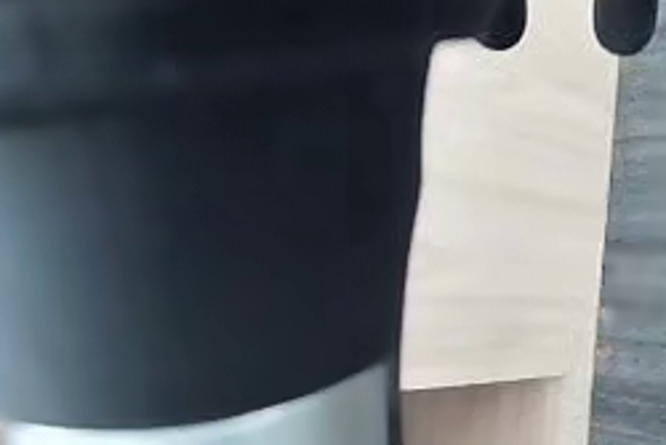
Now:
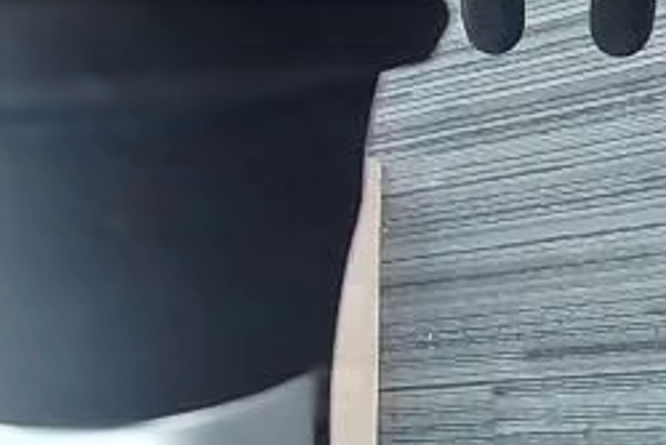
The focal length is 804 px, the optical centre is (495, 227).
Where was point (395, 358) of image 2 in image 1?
[629, 106]
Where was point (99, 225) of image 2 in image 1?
on the gripper
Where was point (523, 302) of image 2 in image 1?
out of view
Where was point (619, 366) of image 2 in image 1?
out of view
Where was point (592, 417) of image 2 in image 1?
out of view
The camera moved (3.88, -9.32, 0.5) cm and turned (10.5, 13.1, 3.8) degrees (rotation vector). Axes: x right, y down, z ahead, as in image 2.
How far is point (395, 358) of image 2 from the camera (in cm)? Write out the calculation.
Same point in image 1: (629, 106)
Lens distortion: small
With the camera's turn undone = (629, 106) rotated by (-10.5, -13.1, -3.8) degrees = (440, 253)
Parallax in y = 253 - 358 = -105 px
Pixels from centre = 253 - 227 = 26 px
Depth = (focal length * move down - pixels from centre * move ahead) / parallax = (804 * (-9.32) - 26 * 0.5) / (-105) = (-7493.28 - 13) / (-105) = -7506.28 / (-105) = 71.5 cm
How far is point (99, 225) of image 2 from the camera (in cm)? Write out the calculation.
Same point in image 1: it moves with the camera, so can't triangulate
Estimated depth ~ 5.2 cm
